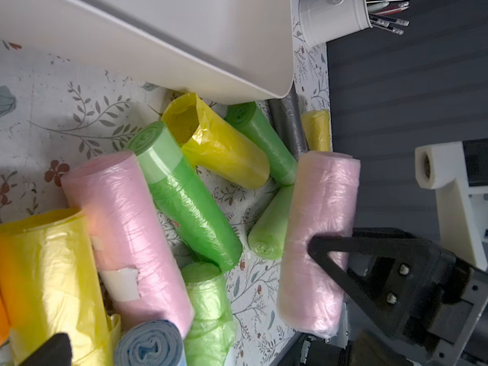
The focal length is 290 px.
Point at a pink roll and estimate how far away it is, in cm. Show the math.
Location: (325, 196)
Opposite edges: (305, 331), (329, 152)
Size in pixels = sqrt((329 - 305)^2 + (331 - 152)^2) = 181 px
Physical size ≈ 13.5 cm
Distance = focal length * physical size / size in pixels = 290 * 13.5 / 181 = 21.6 cm
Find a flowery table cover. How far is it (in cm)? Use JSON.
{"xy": [33, 111], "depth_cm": 18.0}
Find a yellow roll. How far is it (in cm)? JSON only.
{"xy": [41, 256], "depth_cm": 13.8}
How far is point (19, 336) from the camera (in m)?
0.142
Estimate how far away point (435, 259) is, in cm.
17.8
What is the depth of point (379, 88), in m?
0.663
